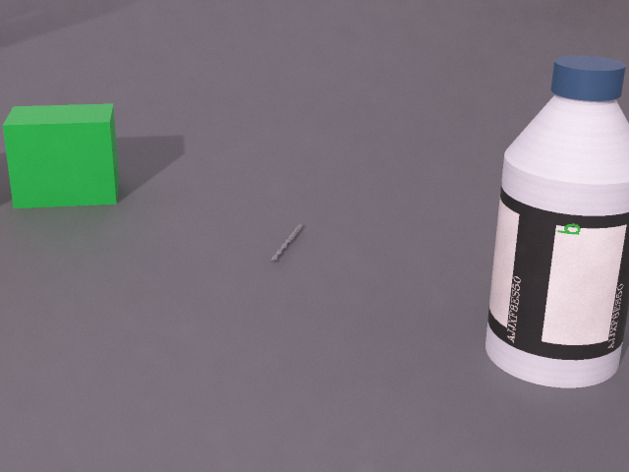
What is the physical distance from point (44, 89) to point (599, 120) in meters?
0.66

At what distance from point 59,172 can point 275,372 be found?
0.857 feet

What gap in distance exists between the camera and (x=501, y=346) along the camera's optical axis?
0.43 metres

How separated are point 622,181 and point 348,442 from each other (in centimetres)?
16.0

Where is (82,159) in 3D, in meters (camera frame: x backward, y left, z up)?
(-0.612, 0.157, 0.051)

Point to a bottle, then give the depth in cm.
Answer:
[564, 234], 39.3 cm

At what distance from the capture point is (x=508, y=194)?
1.343ft

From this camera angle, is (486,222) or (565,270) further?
(486,222)

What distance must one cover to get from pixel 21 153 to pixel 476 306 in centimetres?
31.8

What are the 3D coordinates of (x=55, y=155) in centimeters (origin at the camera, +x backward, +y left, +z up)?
(-60.8, 17.4, 5.4)

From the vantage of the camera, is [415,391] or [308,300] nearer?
[415,391]

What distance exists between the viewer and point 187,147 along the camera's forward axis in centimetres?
74.7

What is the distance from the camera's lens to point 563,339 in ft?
1.35

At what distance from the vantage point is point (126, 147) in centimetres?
74.5

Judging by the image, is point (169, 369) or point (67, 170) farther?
point (67, 170)

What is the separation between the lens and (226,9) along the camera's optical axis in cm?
135.9

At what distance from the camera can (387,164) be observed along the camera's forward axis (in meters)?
0.71

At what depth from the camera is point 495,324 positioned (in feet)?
1.43
